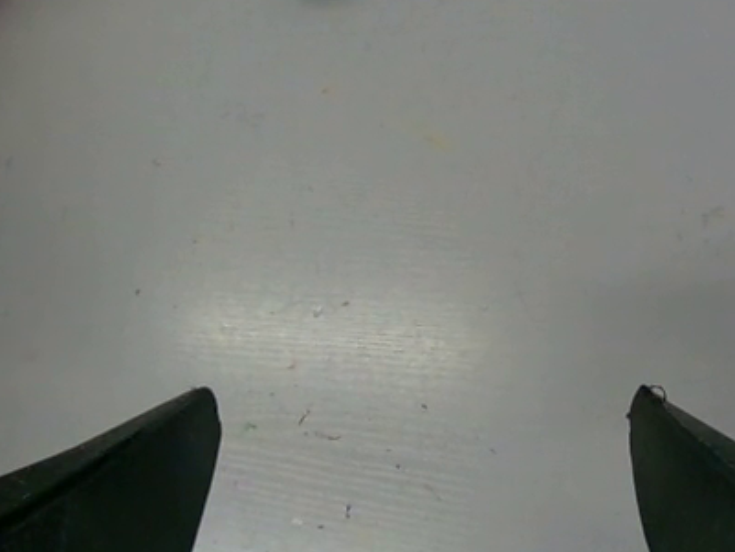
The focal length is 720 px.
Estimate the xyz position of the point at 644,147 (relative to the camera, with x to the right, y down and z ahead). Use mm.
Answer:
(134, -62, 340)

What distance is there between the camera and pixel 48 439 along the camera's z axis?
0.415 meters

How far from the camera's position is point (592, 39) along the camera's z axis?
0.361 meters

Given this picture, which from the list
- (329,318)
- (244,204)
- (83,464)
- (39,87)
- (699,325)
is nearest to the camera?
(83,464)

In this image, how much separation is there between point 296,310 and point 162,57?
180 mm

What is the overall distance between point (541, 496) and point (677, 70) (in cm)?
21.5

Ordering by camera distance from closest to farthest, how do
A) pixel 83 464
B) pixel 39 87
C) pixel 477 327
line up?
1. pixel 83 464
2. pixel 477 327
3. pixel 39 87

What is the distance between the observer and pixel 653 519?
0.124 m

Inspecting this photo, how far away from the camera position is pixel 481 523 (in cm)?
32.6

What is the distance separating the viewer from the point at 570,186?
34.8cm

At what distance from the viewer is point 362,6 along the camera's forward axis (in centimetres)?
41.0

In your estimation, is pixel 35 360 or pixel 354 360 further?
pixel 35 360

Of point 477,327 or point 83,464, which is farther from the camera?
point 477,327

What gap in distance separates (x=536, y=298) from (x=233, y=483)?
180 mm

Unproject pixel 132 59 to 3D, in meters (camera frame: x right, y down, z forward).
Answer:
(-0.139, -0.128, 0.454)

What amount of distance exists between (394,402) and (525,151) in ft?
0.463

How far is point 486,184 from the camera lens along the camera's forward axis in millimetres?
363

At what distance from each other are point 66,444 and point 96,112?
0.195m

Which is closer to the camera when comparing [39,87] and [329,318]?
[329,318]

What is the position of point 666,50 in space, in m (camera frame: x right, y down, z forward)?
(0.147, -0.111, 0.347)

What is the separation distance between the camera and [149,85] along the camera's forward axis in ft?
1.463

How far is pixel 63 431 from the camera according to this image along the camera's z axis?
41.3cm

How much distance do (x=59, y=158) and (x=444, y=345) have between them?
0.870ft
